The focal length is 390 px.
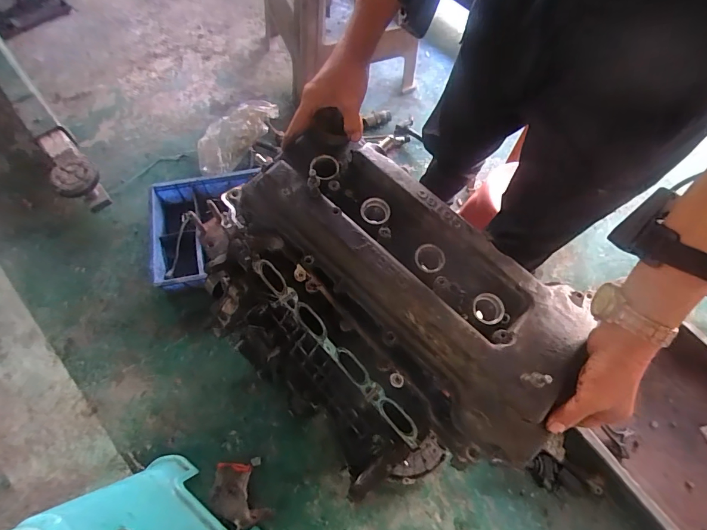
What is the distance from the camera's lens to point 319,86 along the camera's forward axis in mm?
469

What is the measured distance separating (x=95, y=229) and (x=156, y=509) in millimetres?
807

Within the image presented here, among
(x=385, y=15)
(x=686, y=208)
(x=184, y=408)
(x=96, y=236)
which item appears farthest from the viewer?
(x=96, y=236)

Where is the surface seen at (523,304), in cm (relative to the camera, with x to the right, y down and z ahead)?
(19.3, 4.5, 43.8)

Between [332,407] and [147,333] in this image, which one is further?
[147,333]

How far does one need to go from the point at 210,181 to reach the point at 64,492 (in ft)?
2.69

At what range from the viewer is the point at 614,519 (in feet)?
2.69

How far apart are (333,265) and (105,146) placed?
45.34 inches

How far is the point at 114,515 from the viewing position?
59.4 centimetres

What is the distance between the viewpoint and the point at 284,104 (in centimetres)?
135.5

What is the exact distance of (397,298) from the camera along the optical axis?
430 mm

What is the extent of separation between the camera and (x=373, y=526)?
876mm

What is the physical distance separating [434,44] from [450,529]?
5.118 ft

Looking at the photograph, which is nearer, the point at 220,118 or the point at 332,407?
the point at 332,407

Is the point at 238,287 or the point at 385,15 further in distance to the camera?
the point at 238,287

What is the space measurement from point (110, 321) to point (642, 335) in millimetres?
1126

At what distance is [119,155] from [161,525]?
3.502ft

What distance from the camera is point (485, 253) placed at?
46.0 centimetres

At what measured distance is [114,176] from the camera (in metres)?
1.20

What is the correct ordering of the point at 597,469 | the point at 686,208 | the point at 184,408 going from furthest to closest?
the point at 184,408, the point at 597,469, the point at 686,208

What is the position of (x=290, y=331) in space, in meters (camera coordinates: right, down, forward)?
(-0.122, 0.129, 0.752)

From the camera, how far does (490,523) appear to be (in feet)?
2.87

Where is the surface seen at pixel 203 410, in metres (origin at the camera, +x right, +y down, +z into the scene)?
(-0.372, 0.360, 0.968)
